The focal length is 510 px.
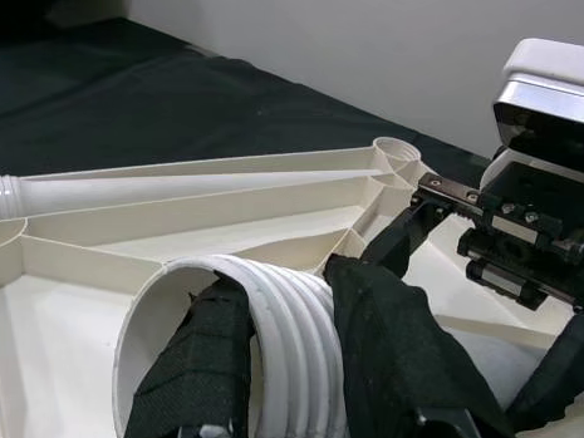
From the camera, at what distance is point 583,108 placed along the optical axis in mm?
173

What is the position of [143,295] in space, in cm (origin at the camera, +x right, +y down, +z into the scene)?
(-3.1, 1.6, 10.3)

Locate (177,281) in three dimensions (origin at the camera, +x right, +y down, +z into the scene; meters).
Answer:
(-0.023, 0.013, 0.101)

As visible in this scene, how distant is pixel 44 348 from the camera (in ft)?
0.830

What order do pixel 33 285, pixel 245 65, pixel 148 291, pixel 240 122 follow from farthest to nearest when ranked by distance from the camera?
pixel 245 65 → pixel 240 122 → pixel 33 285 → pixel 148 291

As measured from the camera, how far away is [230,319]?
77mm

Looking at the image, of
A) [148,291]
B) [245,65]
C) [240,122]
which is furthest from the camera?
[245,65]

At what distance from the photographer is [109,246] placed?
333 mm

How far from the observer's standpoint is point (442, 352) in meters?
0.068

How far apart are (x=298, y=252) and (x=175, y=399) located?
0.294m

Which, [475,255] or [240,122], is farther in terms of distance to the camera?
[240,122]

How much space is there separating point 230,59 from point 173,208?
0.457 meters

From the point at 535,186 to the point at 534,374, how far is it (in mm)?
78

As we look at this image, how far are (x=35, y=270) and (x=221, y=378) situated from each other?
26.7 centimetres

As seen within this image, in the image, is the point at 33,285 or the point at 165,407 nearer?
the point at 165,407

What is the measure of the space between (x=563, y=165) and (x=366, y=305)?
0.525ft

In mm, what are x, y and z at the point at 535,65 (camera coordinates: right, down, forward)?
(84, -53, 182)

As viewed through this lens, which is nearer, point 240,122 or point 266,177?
point 266,177

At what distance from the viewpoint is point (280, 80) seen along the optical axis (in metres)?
0.720

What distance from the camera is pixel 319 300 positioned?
0.306ft

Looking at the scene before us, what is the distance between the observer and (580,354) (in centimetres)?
19.5

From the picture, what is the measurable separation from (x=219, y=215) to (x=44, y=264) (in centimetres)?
13.3

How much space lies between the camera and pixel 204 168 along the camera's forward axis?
0.425 m
